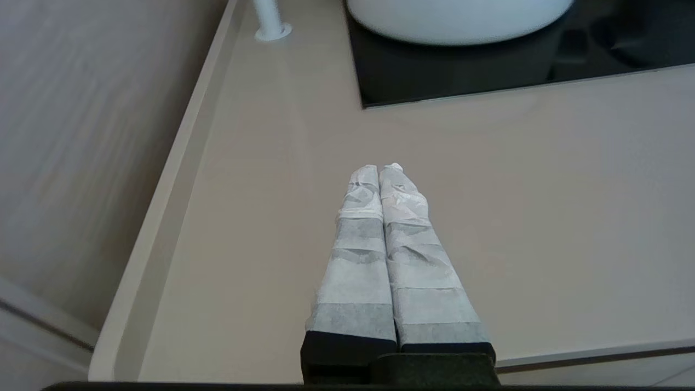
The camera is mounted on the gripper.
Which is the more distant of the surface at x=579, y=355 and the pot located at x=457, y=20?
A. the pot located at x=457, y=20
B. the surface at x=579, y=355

A

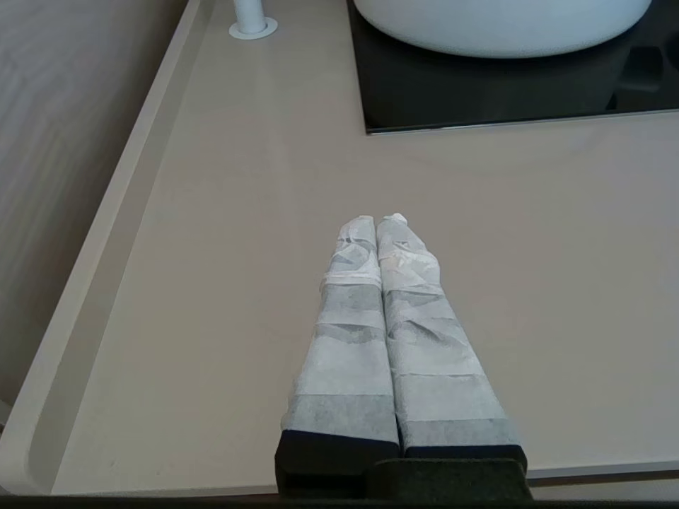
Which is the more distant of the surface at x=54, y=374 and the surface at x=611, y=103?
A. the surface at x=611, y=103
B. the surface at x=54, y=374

A

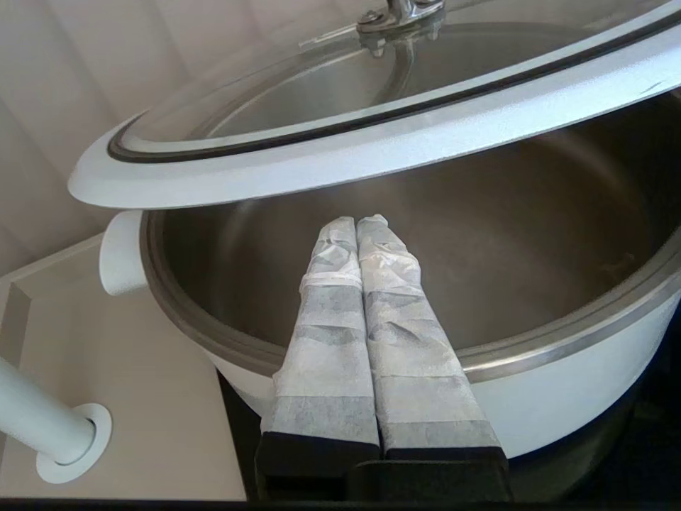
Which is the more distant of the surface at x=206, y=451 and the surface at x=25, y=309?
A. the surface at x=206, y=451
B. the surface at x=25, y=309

B

